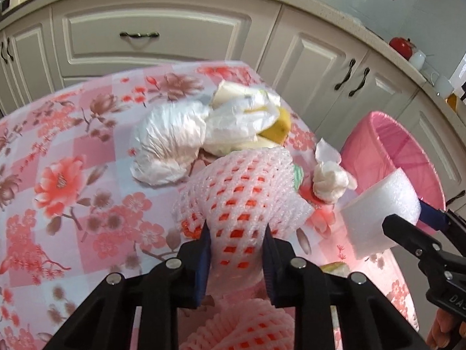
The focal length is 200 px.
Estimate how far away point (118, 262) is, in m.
0.142
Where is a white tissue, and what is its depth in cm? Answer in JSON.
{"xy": [394, 195], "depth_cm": 12.7}
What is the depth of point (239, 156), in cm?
12.5
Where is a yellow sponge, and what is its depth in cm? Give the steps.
Pixel: (278, 132)
Edge pixels: (270, 140), (287, 110)
Size in the image = sqrt((287 - 270)^2 + (140 - 110)^2) = 34 px
True size ≈ 4.1 cm
Depth = focal length * true size / size in the image = 200 * 4.1 / 34 = 24.1 cm
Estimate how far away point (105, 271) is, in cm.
13.3
